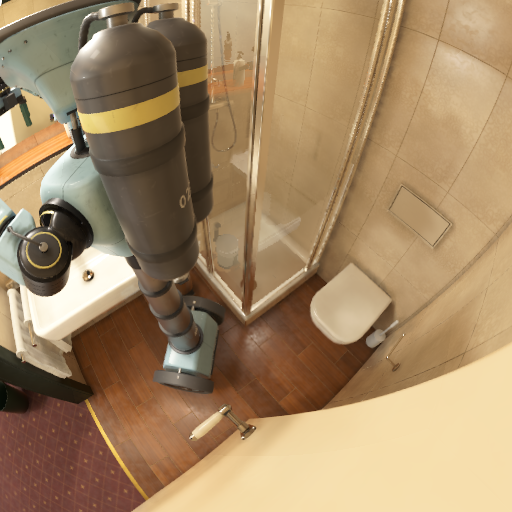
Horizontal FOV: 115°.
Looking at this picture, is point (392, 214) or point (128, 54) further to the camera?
point (392, 214)

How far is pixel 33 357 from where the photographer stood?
0.791 metres

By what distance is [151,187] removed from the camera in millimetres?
325

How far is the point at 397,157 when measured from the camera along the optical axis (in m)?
1.025

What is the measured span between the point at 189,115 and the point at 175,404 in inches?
62.65

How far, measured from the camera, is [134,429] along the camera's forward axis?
4.045 feet

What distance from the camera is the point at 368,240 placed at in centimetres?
144.2

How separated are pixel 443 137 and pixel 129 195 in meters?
1.147

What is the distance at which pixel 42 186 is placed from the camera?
1.097 feet

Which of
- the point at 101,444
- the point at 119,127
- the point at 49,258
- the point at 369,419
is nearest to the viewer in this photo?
the point at 369,419

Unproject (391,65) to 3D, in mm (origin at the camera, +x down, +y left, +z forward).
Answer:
(-824, -586, 777)

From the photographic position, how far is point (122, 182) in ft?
0.995

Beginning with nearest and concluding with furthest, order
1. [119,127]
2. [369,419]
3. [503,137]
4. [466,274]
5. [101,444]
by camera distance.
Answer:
[369,419] < [119,127] < [503,137] < [466,274] < [101,444]

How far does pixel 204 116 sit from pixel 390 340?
1.678 m

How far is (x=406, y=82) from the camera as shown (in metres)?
0.776

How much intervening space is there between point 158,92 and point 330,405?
1.642 metres

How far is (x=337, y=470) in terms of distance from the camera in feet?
0.217

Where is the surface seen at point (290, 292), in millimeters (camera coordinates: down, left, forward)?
(278, -263, 1919)

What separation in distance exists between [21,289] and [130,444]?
1.127 metres

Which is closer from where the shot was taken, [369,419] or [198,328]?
[369,419]

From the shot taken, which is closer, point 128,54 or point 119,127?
point 128,54

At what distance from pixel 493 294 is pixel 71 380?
204.4 cm

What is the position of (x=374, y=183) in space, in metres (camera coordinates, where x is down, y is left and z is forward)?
(-0.383, -0.626, 1.212)
